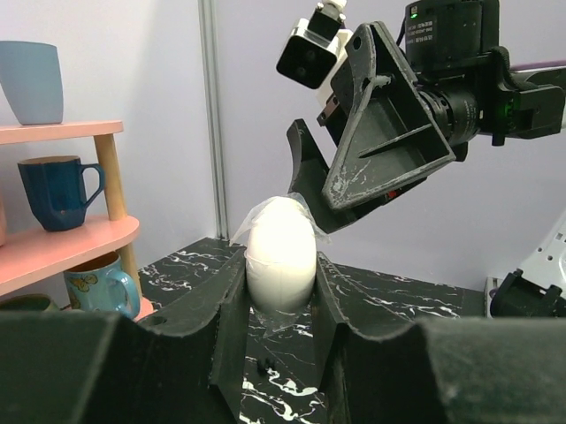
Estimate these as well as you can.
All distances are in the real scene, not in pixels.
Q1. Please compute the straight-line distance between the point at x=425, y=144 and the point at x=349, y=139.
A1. From the point at x=425, y=144 to the point at x=349, y=139 it is 4.8 centimetres.

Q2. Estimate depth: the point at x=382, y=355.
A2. The estimated depth of the point at x=382, y=355 from the camera is 4.6 centimetres.

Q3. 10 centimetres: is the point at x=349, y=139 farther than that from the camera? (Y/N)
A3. Y

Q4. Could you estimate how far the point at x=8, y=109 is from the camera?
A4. Measured from the camera, the point at x=8, y=109 is 55.7 centimetres away.

